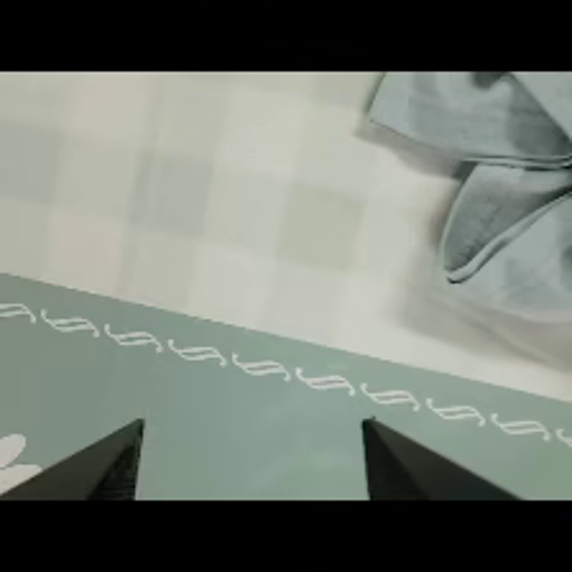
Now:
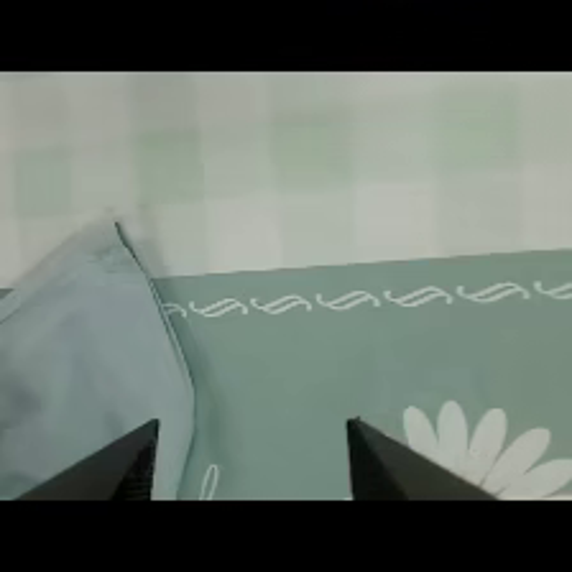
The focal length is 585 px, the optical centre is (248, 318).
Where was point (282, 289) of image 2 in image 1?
[390, 385]
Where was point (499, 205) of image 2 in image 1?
out of view
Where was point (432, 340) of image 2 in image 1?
[514, 468]
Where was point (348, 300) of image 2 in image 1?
[450, 412]
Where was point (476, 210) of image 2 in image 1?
out of view
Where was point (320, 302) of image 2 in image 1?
[423, 407]
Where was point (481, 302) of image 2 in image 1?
[568, 446]
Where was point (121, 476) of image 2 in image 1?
on the gripper
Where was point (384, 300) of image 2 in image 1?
[483, 421]
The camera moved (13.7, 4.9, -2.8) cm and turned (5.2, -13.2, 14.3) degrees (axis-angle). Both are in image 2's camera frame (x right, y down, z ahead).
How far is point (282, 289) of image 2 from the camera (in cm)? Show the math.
Same point in image 1: (390, 385)
Lens distortion: small
Corrected for the turn = (390, 385) rotated by (-5.2, 13.2, -14.3) degrees = (567, 389)
Shift in x = 567 - 282 = 285 px
Pixels from centre = 567 - 248 = 319 px
Depth = (focal length * move right - pixels from centre * move ahead) / shift = (585 * 13.7 - 319 * (-2.8)) / 285 = (8014.5 - (-893.2)) / 285 = 8907.7 / 285 = 31.3 cm
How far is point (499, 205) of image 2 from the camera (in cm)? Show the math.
Same point in image 1: out of view, so can't triangulate
Estimated depth ≈ 28.2 cm
